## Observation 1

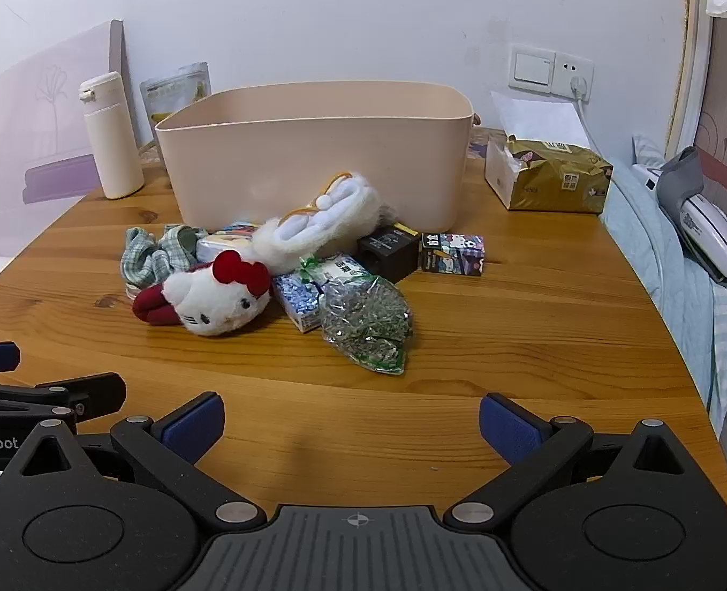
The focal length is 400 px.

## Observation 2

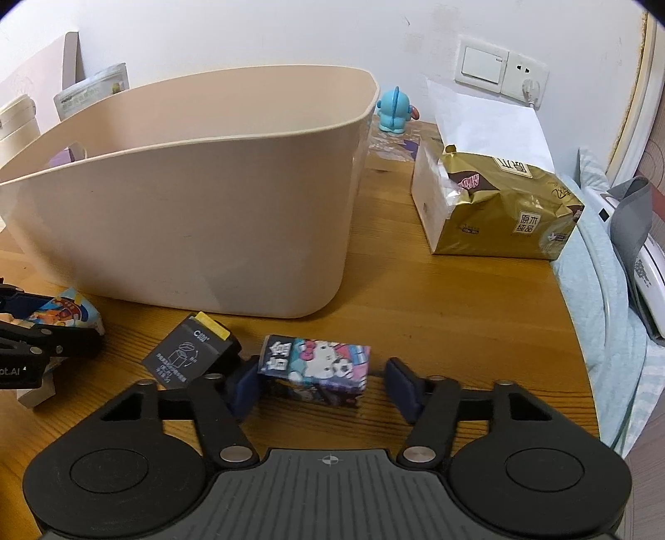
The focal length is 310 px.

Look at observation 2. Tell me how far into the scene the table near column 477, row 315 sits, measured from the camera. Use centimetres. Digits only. 19.3
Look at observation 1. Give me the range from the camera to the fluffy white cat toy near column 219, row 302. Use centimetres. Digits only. 24.6
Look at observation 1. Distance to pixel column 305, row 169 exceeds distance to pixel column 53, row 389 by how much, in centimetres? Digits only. 19.9
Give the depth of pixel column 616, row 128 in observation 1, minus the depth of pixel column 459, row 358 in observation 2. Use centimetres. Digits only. 47.8
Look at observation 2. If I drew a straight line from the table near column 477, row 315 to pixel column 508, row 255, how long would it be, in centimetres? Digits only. 7.8
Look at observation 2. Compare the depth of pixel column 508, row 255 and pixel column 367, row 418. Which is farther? pixel column 508, row 255
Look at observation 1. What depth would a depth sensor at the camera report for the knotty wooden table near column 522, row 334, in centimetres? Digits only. 26.8
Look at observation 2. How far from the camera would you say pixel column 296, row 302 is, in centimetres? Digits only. 16.5
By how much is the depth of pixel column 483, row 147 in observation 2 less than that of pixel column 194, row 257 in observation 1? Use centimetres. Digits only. 8.0
